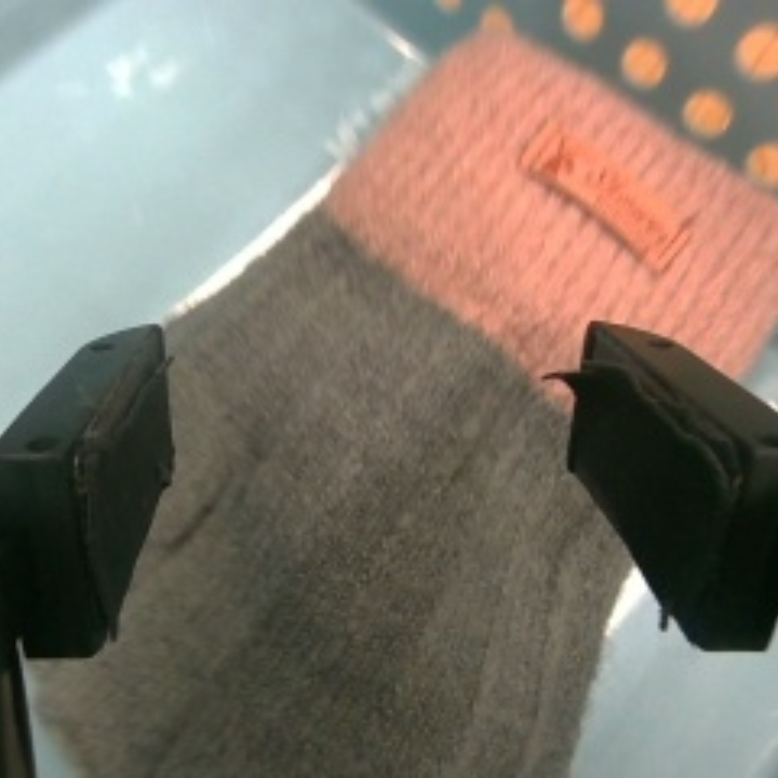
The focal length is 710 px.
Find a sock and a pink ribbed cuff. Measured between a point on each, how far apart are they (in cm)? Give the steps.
Sock: pixel (380, 568), depth ≈ 15.0 cm
Pink ribbed cuff: pixel (497, 244), depth ≈ 16.6 cm
Offset across the image ≈ 7.8 cm
Depth offset = 16.6 - 15.0 = 1.6 cm
Distance = sqrt(offset across the image^2 + depth offset^2) = sqrt(7.8^2 + 1.6^2) = 8.0 cm
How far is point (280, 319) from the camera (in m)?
0.166
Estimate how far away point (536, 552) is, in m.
0.150
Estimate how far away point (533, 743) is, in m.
0.144
